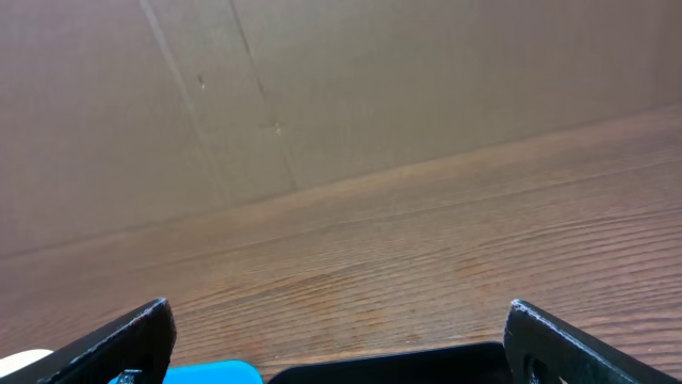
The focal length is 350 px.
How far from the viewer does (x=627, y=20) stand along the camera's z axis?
1.674 feet

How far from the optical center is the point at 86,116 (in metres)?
0.637

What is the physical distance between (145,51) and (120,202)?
31.4cm

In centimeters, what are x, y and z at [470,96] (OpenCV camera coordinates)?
(22.0, -15.6, 57.1)

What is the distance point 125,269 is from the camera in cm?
57.4

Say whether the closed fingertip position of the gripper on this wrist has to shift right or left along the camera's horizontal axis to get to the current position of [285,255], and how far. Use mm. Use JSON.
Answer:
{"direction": "left", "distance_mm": 73}

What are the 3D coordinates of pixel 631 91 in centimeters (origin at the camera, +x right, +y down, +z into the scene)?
(47.2, -15.9, 55.0)

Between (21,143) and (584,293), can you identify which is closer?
(584,293)

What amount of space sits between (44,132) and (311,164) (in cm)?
52.0

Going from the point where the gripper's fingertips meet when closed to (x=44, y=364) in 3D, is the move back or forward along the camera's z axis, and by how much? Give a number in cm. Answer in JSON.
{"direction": "back", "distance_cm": 3.5}

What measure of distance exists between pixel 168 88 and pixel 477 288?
1.901 ft

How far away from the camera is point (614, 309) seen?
0.891 feet

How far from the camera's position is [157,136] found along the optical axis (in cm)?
64.2

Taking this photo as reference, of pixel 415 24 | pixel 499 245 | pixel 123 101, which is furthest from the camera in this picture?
pixel 123 101

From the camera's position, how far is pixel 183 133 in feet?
2.090

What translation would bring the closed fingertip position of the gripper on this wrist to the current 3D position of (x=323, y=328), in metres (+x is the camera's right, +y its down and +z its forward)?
(-0.014, 0.101, 0.245)

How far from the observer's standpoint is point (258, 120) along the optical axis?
61.6 centimetres

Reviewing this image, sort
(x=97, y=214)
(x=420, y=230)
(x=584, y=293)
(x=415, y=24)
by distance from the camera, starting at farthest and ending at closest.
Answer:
(x=97, y=214)
(x=415, y=24)
(x=420, y=230)
(x=584, y=293)

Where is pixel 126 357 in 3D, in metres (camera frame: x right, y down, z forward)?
(-0.046, 0.036, 0.074)

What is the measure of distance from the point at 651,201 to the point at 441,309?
0.875 feet

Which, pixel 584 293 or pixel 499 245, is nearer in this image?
pixel 584 293

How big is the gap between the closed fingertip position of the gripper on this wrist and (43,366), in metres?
0.062

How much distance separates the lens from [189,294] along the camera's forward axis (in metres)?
0.456

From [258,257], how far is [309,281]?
0.113m

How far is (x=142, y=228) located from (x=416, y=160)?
0.573m

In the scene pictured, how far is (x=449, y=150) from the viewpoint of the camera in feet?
2.007
